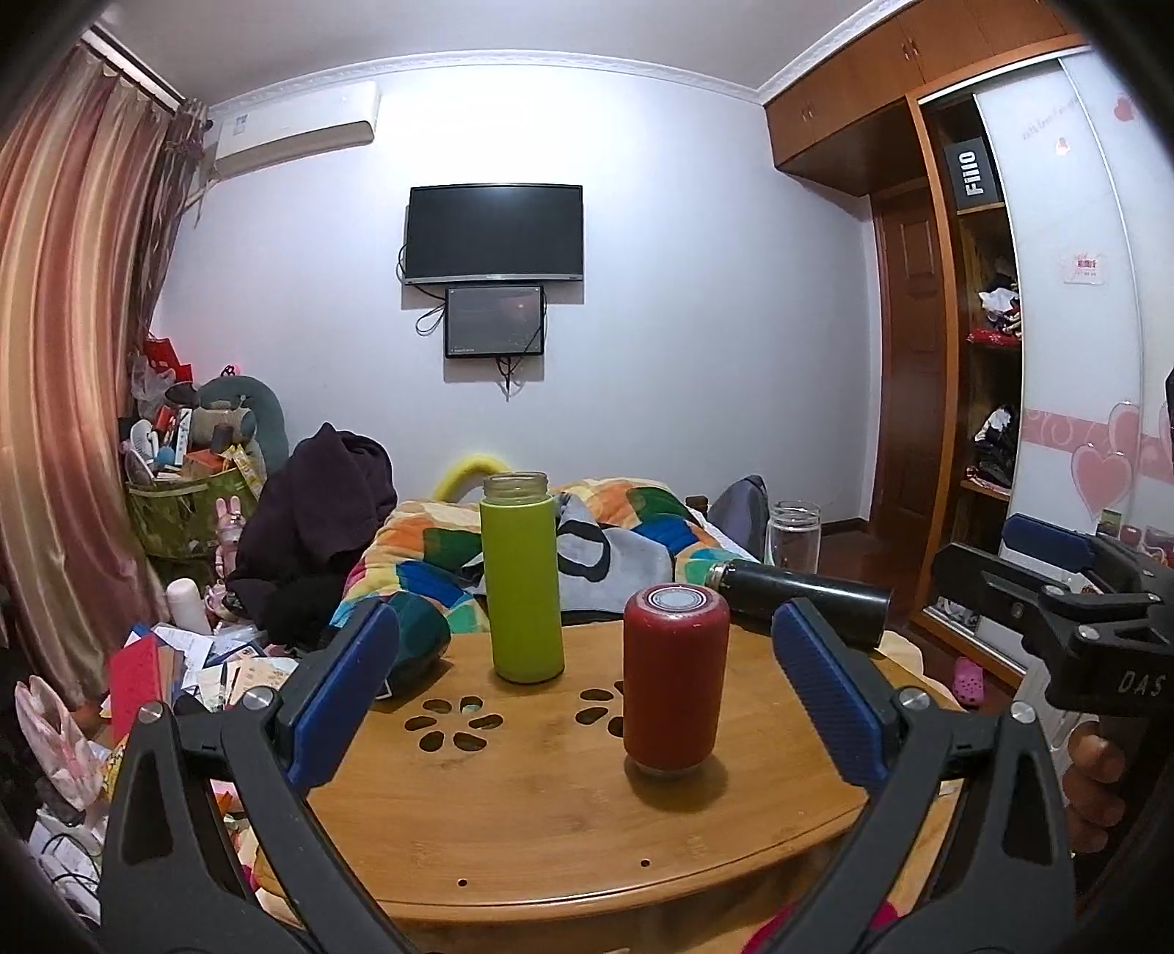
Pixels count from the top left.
how wide would u say the tall green bottle is 60 mm
Can you tell how far the colourful blanket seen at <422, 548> is from the camera? 877 mm
I'd like to know the distance between the colourful blanket seen at <422, 548> and the tall green bottle seen at <519, 511>. 615 mm
